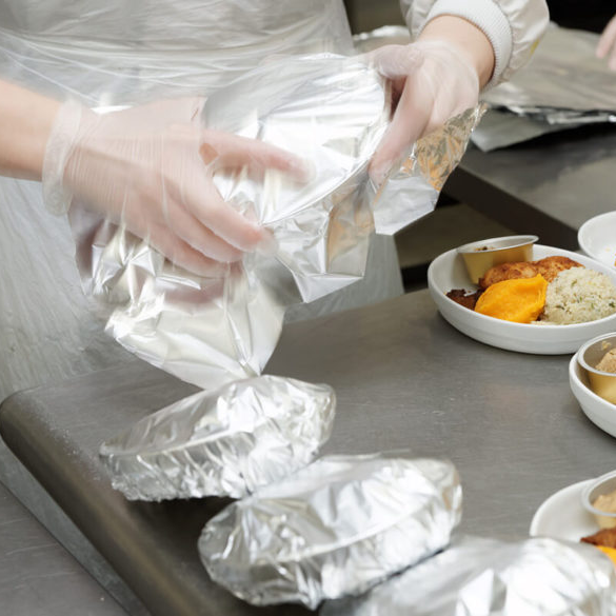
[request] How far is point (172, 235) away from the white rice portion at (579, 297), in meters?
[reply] 0.4 m
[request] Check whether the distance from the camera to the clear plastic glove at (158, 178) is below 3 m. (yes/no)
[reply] yes
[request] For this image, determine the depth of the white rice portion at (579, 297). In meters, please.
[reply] 1.5 m
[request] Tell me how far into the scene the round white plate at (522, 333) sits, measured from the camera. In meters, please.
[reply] 1.5 m
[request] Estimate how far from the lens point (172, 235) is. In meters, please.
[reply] 1.4 m
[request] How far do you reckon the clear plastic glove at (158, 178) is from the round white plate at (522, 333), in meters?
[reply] 0.4 m
